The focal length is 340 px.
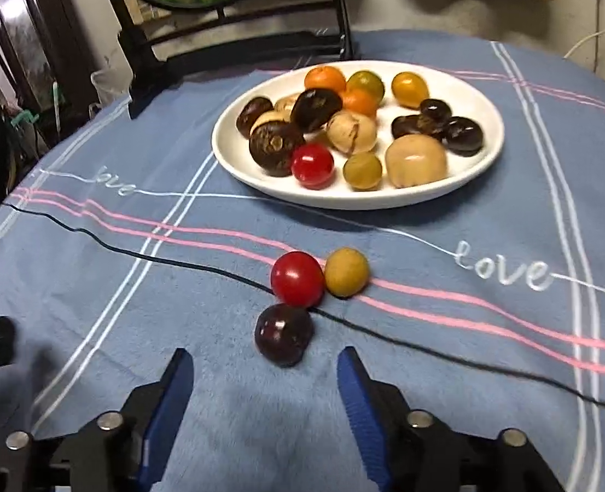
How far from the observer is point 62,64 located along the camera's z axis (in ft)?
3.54

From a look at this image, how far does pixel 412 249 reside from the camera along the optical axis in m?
0.20

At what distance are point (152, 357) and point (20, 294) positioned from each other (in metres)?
0.19

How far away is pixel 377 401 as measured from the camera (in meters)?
0.09

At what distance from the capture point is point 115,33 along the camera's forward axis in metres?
1.15

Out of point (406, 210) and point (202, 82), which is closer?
point (406, 210)

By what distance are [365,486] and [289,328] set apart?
0.282 ft

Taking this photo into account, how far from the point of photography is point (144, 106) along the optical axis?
0.48 meters

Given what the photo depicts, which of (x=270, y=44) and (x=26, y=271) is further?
(x=270, y=44)

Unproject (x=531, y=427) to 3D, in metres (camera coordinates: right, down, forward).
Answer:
(0.113, 0.082, 0.115)

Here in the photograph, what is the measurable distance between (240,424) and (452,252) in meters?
0.16

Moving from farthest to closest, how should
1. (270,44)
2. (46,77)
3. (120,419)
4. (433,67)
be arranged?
(46,77) > (270,44) > (433,67) > (120,419)

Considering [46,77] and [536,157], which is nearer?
[536,157]

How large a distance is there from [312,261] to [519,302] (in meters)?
0.12

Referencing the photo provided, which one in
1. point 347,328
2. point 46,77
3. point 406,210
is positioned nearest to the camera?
point 347,328

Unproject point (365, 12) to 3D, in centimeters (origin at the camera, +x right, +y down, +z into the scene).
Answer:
(21.7, -73.3, 85.9)

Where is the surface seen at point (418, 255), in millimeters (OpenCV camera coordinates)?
(72, 5, 200)

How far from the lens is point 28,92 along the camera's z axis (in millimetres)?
1245

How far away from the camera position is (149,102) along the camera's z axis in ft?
1.61

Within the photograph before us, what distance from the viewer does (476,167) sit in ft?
0.64

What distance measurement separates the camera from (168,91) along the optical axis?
19.41 inches

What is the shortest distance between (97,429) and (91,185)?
1.165ft

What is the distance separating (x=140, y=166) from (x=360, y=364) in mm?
333
